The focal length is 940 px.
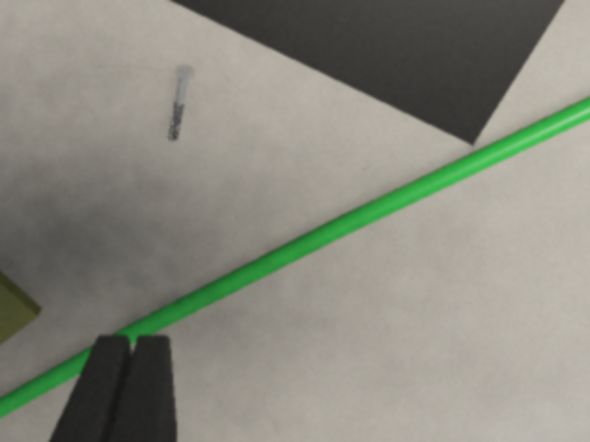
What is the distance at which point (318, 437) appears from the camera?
312mm

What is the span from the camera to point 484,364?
29.5 cm

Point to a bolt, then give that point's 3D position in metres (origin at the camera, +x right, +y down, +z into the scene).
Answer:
[180, 99], at (-0.031, -0.032, 0.251)

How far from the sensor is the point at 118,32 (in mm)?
246

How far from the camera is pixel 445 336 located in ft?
0.954

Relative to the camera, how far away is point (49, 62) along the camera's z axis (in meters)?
0.251

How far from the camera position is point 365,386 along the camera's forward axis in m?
0.301
